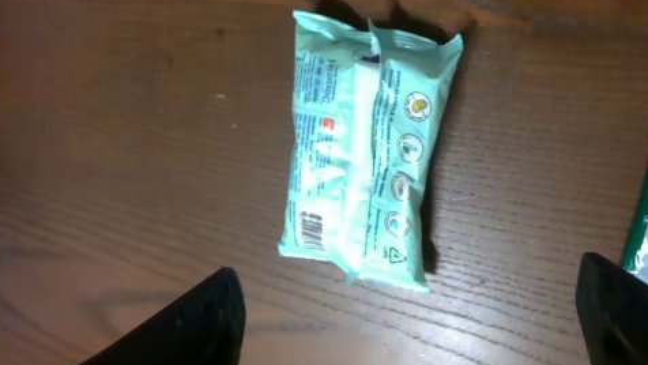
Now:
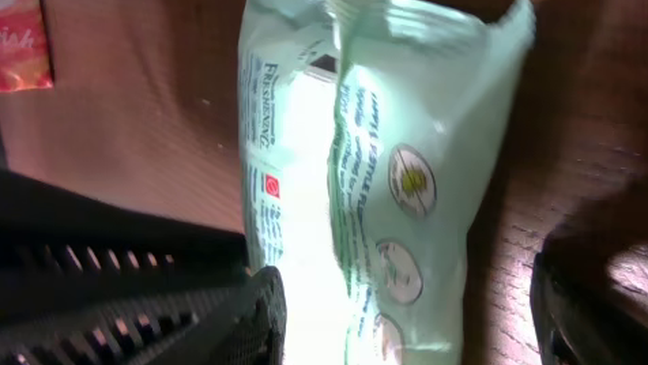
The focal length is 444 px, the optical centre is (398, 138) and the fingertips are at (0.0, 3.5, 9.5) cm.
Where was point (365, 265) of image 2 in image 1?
[386, 155]
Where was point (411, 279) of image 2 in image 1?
[417, 149]
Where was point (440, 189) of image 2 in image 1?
[428, 108]
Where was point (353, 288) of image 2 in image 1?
[375, 170]
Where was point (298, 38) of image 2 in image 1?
[344, 47]
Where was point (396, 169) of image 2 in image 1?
[409, 103]
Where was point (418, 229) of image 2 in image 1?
[421, 126]
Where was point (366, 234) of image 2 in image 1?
[391, 136]
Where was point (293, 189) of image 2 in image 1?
[341, 128]
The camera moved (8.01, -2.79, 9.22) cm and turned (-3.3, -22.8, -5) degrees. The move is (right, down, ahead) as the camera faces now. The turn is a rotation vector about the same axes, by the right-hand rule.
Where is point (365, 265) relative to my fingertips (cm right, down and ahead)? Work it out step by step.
Same point in image 1: (386, 155)
Lens distortion: small
With the camera's turn undone = (386, 155) rotated by (3.3, 22.8, 5) degrees = (570, 136)
Parallax in x = 570 - 365 = 205 px
Pixels from centre = 570 - 398 = 172 px
Depth = (focal length * move right - pixels from centre * move ahead) / parallax = (444 * 8.01 - 172 * 9.22) / 205 = (3556.44 - 1585.84) / 205 = 1970.6 / 205 = 9.6 cm
Right of the camera = (x - centre x) * depth / focal length = (365 - 398) * 9.6 / 444 = -0.7 cm
Down from the camera = (y - centre y) * depth / focal length = (265 - 138) * 9.6 / 444 = 2.7 cm
From the fingertips = (right, down, depth) - fingertips = (-0.7, 2.7, 9.6) - (0.0, 3.5, 9.5) = (-0.7, -0.8, 0.1) cm
Is that point where the fingertips would close? yes
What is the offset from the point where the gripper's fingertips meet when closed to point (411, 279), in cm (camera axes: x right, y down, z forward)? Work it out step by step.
Same point in image 1: (417, 149)
Lens distortion: small
With the camera's turn undone = (417, 149) rotated by (3.3, 22.8, 5) degrees = (607, 133)
Parallax in x = 607 - 411 = 196 px
Pixels from centre = 607 - 398 = 209 px
Depth = (focal length * move right - pixels from centre * move ahead) / parallax = (444 * 8.01 - 209 * 9.22) / 196 = (3556.44 - 1926.98) / 196 = 1629.46 / 196 = 8.3 cm
Right of the camera = (x - centre x) * depth / focal length = (411 - 398) * 8.3 / 444 = 0.2 cm
Down from the camera = (y - centre y) * depth / focal length = (279 - 138) * 8.3 / 444 = 2.6 cm
From the fingertips = (right, down, depth) - fingertips = (0.2, 2.6, 8.3) - (0.0, 3.5, 9.5) = (0.2, -0.9, -1.2) cm
Is that point where the fingertips would close? maybe
